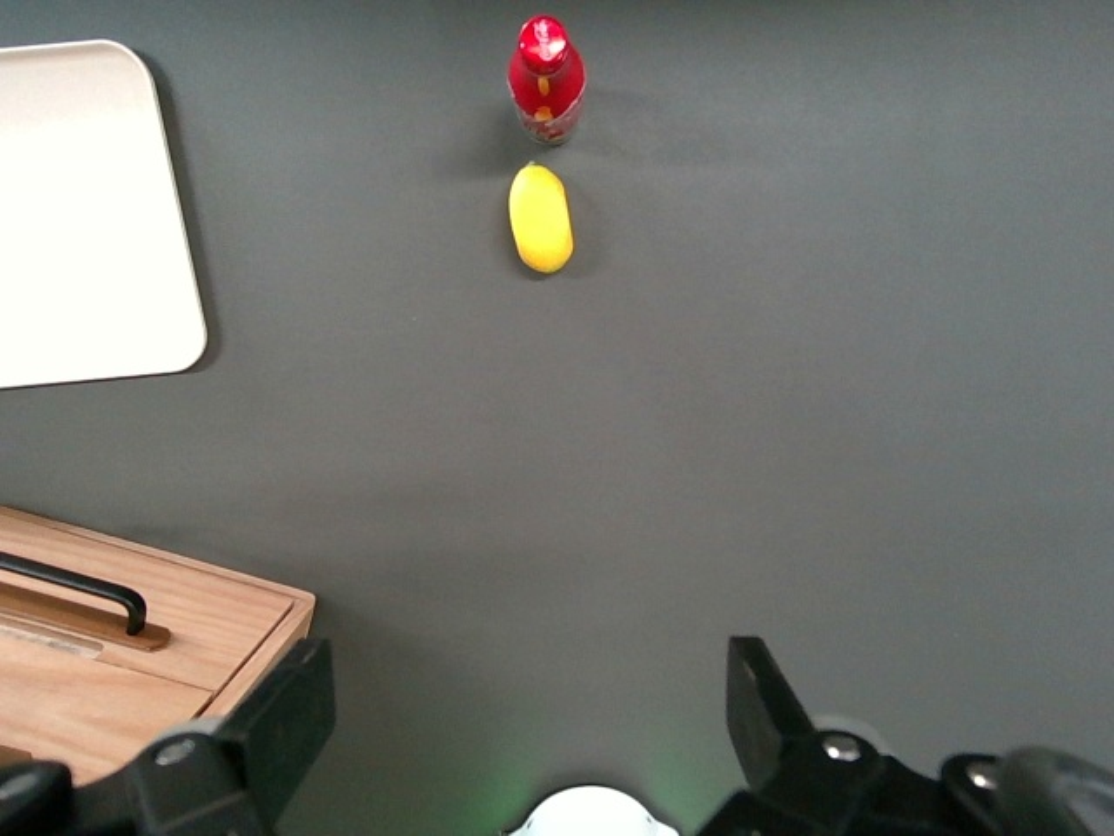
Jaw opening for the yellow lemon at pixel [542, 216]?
4.9cm
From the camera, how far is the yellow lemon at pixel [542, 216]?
53.2cm
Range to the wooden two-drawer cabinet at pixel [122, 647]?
50.3cm
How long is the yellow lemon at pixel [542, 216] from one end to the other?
8.9cm
